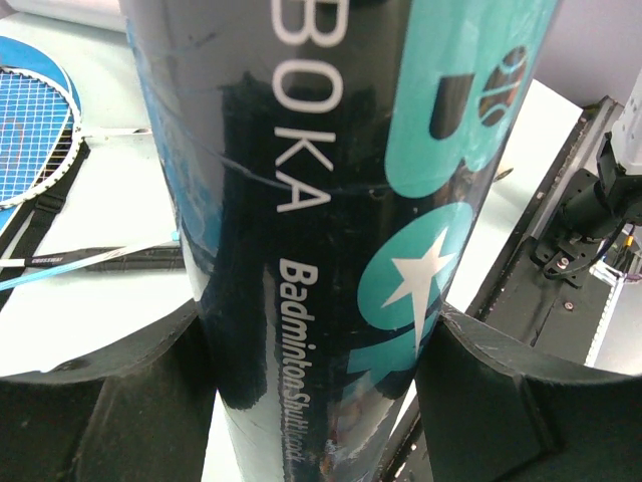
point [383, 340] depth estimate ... 3.4 in
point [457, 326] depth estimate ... 3.9 in
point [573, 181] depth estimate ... 22.3 in
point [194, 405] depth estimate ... 4.0 in
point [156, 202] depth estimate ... 17.2 in
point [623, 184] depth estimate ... 16.2 in
